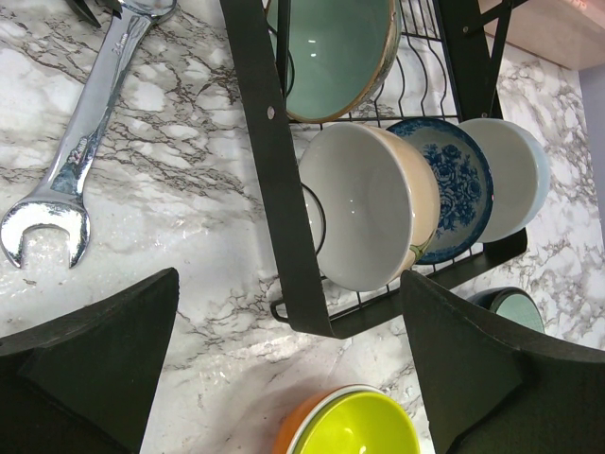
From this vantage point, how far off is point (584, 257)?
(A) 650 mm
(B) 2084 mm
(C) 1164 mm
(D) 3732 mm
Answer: (A) 650 mm
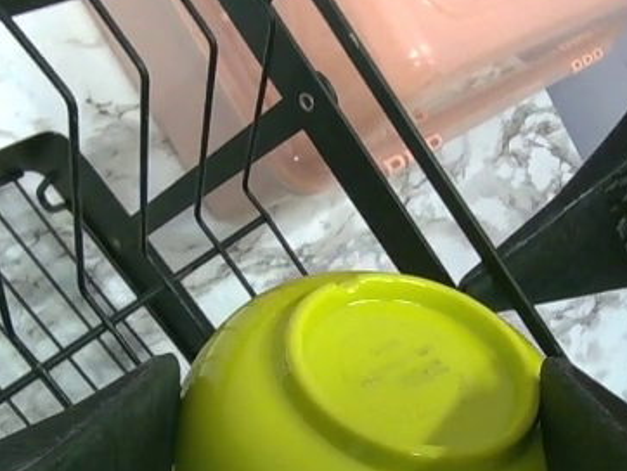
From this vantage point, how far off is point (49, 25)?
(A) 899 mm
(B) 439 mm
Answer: (B) 439 mm
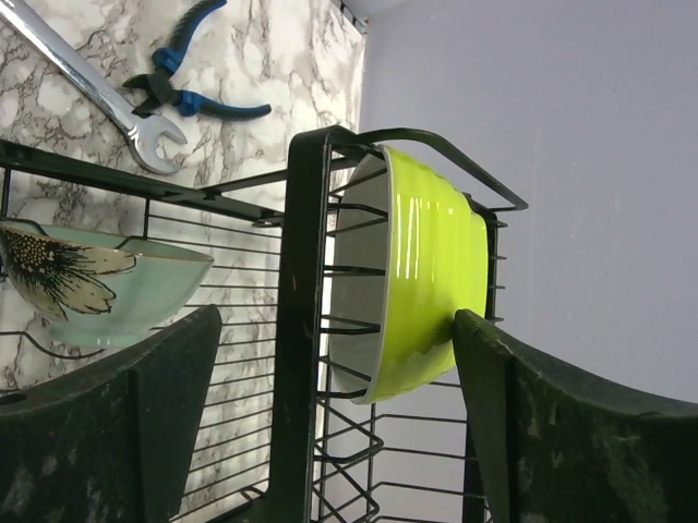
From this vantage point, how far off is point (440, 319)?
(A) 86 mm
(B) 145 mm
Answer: (B) 145 mm
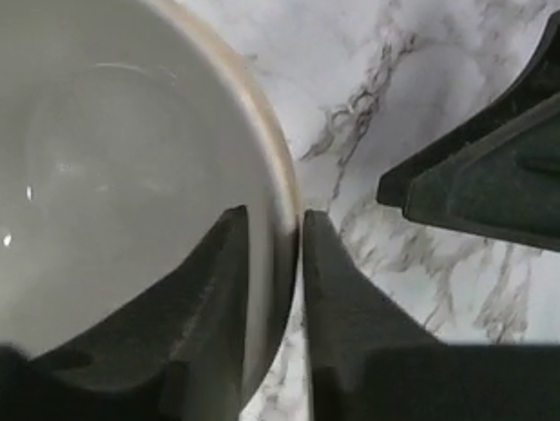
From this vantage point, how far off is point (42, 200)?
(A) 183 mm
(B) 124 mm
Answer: (A) 183 mm
